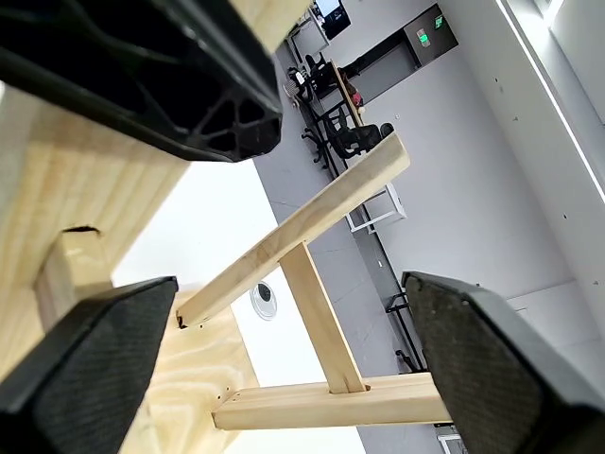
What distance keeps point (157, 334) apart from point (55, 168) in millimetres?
50

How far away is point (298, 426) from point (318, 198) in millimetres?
167

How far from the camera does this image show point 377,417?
0.189 m

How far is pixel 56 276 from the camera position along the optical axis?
9.2cm

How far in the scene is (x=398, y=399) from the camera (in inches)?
7.24

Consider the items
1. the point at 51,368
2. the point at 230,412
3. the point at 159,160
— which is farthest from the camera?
the point at 230,412

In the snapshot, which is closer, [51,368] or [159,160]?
[51,368]

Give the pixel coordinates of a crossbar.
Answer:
[316,318]

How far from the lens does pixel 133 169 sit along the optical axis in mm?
80

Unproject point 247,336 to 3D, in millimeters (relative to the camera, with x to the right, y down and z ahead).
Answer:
(-57, 99, 316)

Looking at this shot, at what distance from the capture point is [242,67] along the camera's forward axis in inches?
2.31

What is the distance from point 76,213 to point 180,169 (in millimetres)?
33

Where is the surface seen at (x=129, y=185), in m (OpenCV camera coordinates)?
(-0.049, -0.018, 0.084)

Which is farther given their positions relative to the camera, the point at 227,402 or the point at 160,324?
the point at 227,402

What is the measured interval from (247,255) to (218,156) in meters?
0.158

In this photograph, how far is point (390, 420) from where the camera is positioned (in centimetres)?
18.5

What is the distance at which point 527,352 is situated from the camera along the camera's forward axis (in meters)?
0.054

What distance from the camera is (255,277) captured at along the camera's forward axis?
23.0cm
